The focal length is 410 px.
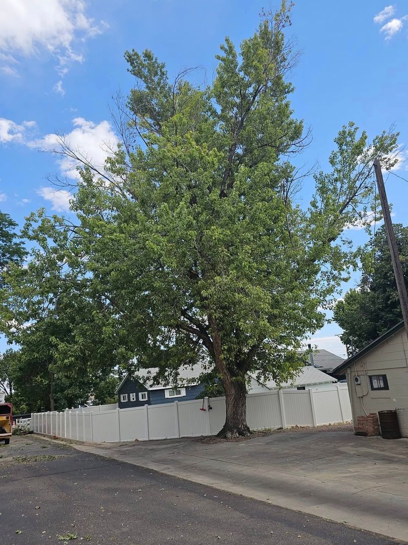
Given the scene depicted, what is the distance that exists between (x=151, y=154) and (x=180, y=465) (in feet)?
35.4

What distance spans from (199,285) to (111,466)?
609 centimetres

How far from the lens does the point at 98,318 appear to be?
13.7 meters

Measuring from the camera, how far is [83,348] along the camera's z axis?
47.3ft

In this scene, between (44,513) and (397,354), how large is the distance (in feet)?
36.4

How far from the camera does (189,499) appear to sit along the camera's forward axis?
24.4 ft

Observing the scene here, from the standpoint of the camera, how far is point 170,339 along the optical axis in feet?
50.2

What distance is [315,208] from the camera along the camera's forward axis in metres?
15.2

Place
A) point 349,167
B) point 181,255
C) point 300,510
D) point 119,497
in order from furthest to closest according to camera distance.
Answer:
point 349,167 → point 181,255 → point 119,497 → point 300,510

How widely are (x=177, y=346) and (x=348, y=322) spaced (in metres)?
17.4

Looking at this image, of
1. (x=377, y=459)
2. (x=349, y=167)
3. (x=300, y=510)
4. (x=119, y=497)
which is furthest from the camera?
(x=349, y=167)

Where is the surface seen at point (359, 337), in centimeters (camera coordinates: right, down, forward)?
(1121, 470, 2916)

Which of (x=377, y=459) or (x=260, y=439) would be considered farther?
(x=260, y=439)

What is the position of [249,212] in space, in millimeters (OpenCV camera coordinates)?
(1518, -1993, 13640)

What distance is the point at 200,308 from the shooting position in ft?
44.0

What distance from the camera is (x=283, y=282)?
13.1 meters

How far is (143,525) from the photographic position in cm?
589

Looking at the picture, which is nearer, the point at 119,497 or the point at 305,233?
the point at 119,497

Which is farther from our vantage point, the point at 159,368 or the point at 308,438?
the point at 159,368

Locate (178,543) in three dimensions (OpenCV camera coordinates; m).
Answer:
(-0.32, 3.45, 5.05)

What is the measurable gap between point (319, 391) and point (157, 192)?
38.0ft

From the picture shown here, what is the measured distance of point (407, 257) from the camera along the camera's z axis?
2552cm

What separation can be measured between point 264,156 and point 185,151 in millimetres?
4145
